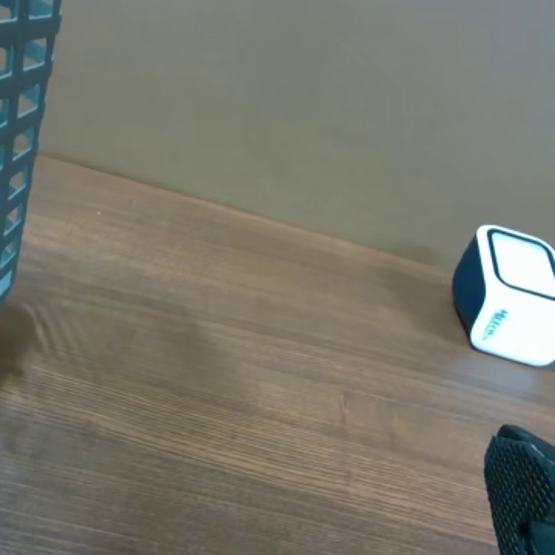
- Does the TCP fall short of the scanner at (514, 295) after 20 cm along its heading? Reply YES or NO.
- YES
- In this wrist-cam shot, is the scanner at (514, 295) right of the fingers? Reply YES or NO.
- YES
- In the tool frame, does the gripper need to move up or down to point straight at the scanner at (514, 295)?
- down
